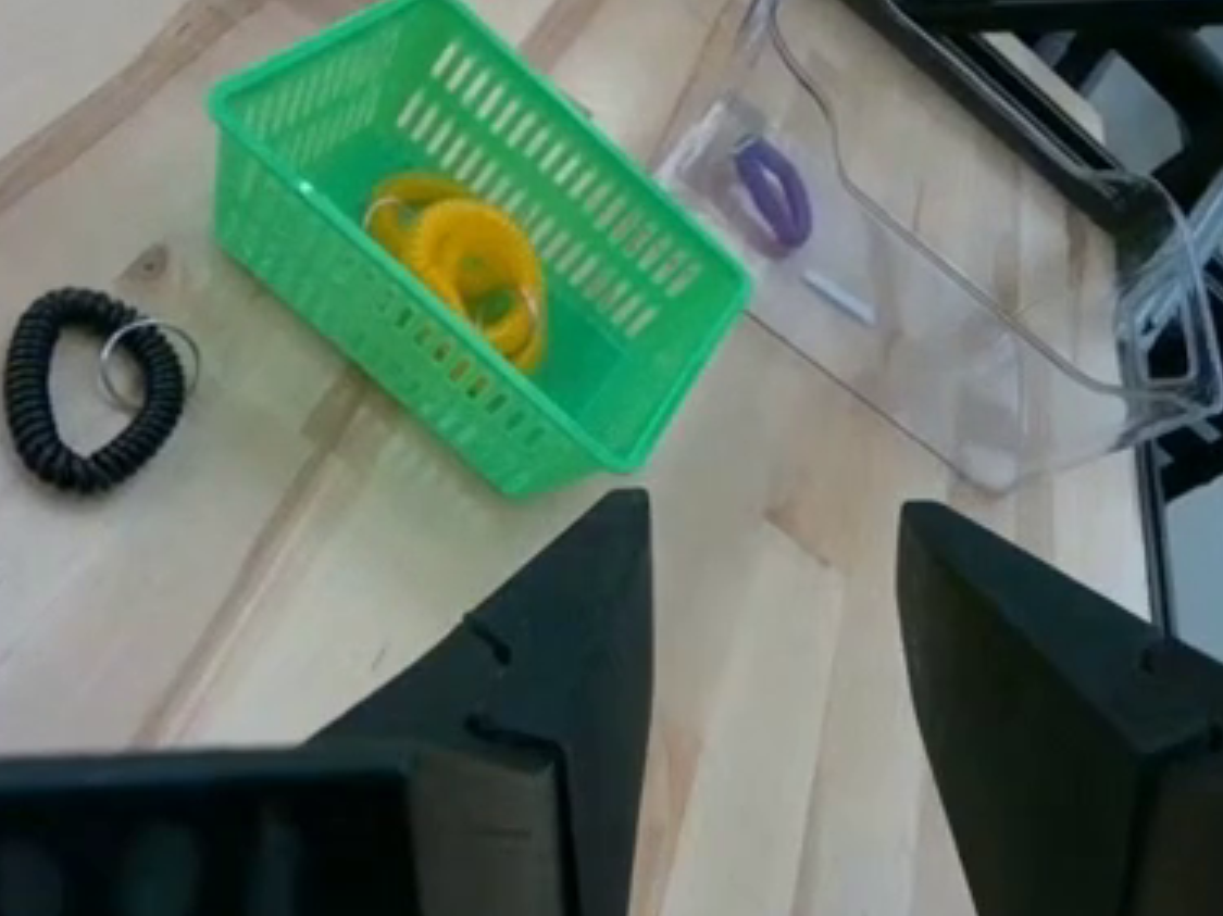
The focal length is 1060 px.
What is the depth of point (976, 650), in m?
0.085
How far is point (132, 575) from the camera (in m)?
0.261
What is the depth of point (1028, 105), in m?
0.793
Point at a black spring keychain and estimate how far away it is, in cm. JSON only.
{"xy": [86, 311], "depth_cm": 28.5}
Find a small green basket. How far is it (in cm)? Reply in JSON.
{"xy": [406, 92], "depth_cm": 38.2}
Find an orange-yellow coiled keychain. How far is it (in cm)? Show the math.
Position in the image: (448, 236)
Edges: (387, 180), (542, 319)
Apparent size = sqrt((542 - 387)^2 + (319 - 180)^2) = 208 px
Physical size: about 7.4 cm
Depth = focal length * physical size / apparent size = 1060 * 7.4 / 208 = 37.7 cm
